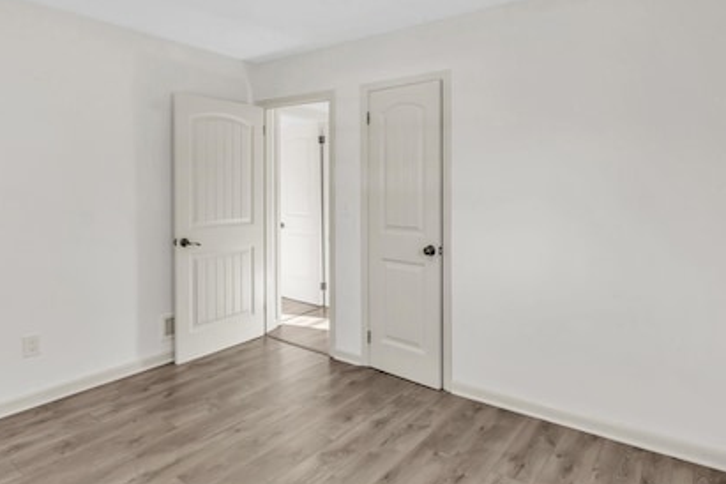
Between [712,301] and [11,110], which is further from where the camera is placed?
[11,110]

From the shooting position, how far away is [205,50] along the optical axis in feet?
12.2

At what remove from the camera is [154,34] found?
11.0 ft

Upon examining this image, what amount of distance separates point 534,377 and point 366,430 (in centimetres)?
101

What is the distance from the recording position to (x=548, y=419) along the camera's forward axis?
8.66 ft

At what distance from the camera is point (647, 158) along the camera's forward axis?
222 cm

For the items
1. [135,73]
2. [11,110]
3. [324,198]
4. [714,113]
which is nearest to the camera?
[714,113]

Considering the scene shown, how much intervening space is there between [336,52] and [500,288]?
6.95 feet

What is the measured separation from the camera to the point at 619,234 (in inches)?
91.8

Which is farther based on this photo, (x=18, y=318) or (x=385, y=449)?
(x=18, y=318)

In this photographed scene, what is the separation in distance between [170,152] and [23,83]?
96cm

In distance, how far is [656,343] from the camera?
7.46 feet

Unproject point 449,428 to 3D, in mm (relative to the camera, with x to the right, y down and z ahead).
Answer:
(490, 1025, 2611)

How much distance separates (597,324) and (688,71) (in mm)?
1320

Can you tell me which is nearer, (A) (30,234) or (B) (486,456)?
(B) (486,456)

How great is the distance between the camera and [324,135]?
205 inches

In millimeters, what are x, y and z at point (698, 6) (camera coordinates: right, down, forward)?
(1574, -1105, 2044)

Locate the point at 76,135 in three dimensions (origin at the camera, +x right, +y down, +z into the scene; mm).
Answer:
(-1825, -695, 3066)

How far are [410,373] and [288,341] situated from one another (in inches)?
51.6

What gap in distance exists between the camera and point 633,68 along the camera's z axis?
2.23m

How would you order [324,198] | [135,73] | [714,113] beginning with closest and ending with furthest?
1. [714,113]
2. [135,73]
3. [324,198]

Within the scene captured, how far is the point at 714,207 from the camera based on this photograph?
207cm

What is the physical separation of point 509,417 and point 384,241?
139 centimetres
